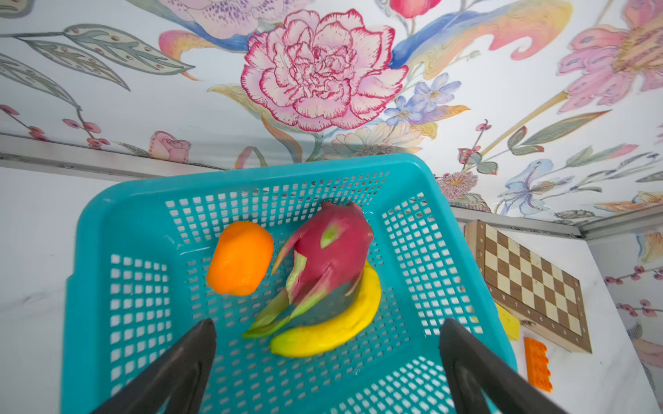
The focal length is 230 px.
Drawing a vertical line through the yellow banana, how many of the yellow block at pixel (509, 321) and the yellow banana lie strictly to its left in the picture: one or none?
None.

Suppose the frame gets spun around a half turn. Would the yellow banana then be to the left or right of the yellow block at pixel (509, 321)?
Right.

